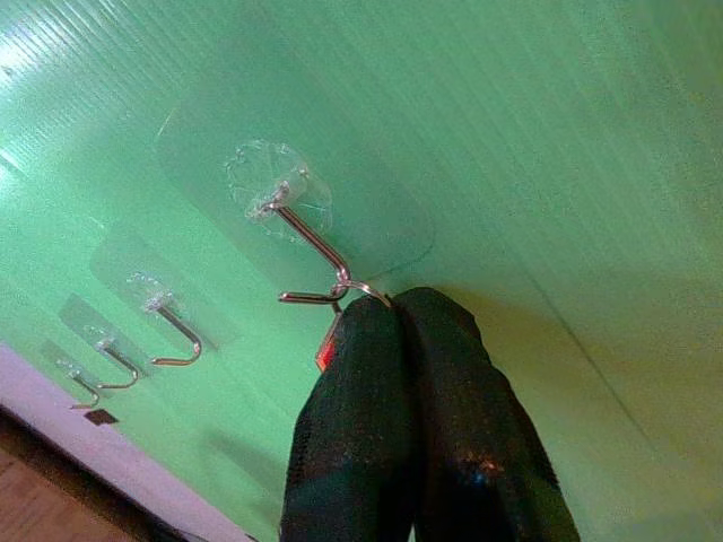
**Question:** Of the two, the end hook at (x=315, y=242) and pixel (x=231, y=381), which is closest to the camera?
**Answer:** the end hook at (x=315, y=242)

**Question:** closest to cam between pixel (x=673, y=363) and pixel (x=32, y=178)?
**Answer:** pixel (x=673, y=363)

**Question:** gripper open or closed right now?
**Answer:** Closed, fingertips together

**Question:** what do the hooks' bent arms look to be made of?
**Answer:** They look like shiny metal.

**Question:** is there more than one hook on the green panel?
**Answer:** Yes, there's a row of them on the panel.

**Question:** Guess how far pixel (x=558, y=333) is from the lens. (Unit: mm)
**Answer:** 90 millimetres

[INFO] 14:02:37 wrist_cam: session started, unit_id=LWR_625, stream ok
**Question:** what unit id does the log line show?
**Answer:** LWR_625

**Question:** Pixel (x=586, y=344) and pixel (x=76, y=276): which is further from the camera?
**Answer:** pixel (x=76, y=276)

